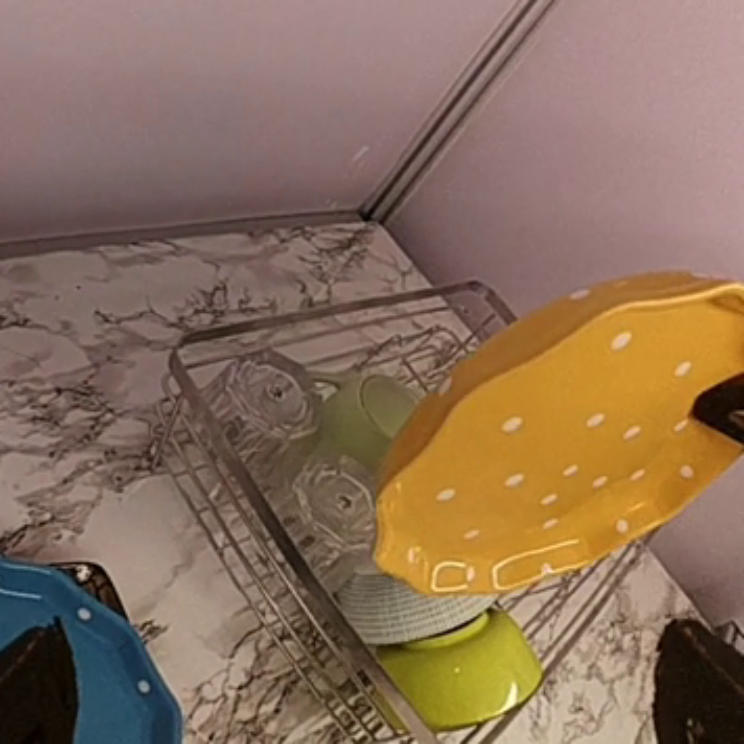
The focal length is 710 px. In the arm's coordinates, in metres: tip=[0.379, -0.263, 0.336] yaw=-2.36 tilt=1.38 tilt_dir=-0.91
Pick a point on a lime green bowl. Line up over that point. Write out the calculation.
Lime green bowl: pixel (460, 678)
Spot straight below the gripper: below the image
Offset right in the image ~ 0.204 m
Offset up in the image ~ 0.122 m
Image right, in the arm's axes = (cos(yaw), sin(yaw)) = (cos(-2.36), sin(-2.36)) = (-0.710, -0.704)
Image up, in the arm's axes = (-sin(yaw), cos(yaw)) = (0.704, -0.710)
Move = offset right * image right + offset up * image up = 0.204 * (-0.710, -0.704) + 0.122 * (0.704, -0.710) = (-0.059, -0.230) m
Goal = tip + move = (0.379, -0.263) + (-0.059, -0.230) = (0.320, -0.493) m
Distance to move = sqrt((-0.059)**2 + (-0.230)**2) = 0.237 m
Lined up already (within 0.02 m)? 0.237 >= 0.02, so no
